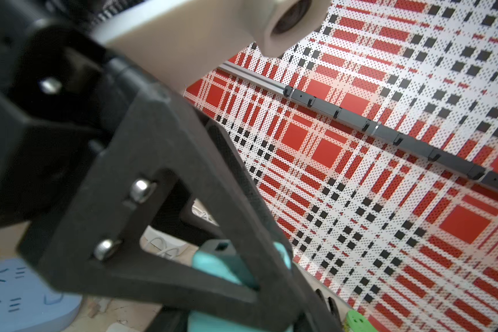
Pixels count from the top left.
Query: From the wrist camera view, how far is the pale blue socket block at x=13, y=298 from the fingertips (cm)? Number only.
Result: 29.8
